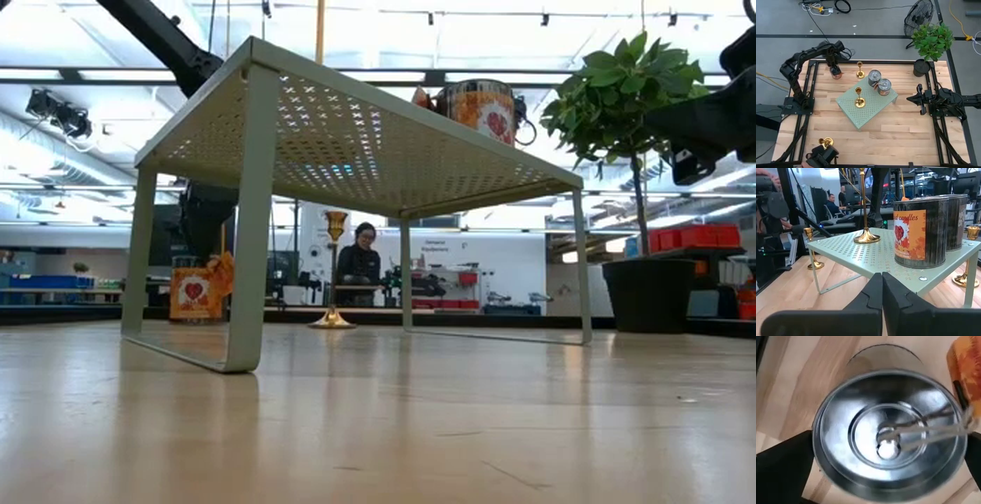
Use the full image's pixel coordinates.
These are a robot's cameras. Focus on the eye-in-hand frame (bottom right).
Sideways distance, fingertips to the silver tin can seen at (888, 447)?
0.3 cm to the left.
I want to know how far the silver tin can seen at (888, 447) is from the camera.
About 8.4 cm.
